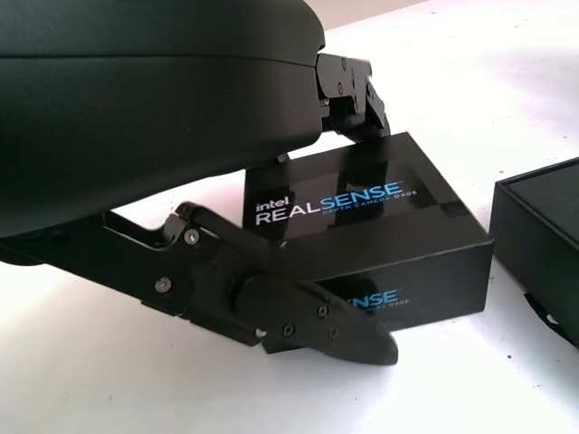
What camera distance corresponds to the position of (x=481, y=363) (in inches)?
4.79

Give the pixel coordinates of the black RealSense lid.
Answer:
[362,227]

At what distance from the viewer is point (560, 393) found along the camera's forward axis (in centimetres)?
11.1

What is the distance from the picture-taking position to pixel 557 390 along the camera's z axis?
0.11 meters

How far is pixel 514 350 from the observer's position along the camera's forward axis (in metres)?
0.12

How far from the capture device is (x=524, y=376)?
0.12m

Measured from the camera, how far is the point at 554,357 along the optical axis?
11.8 cm
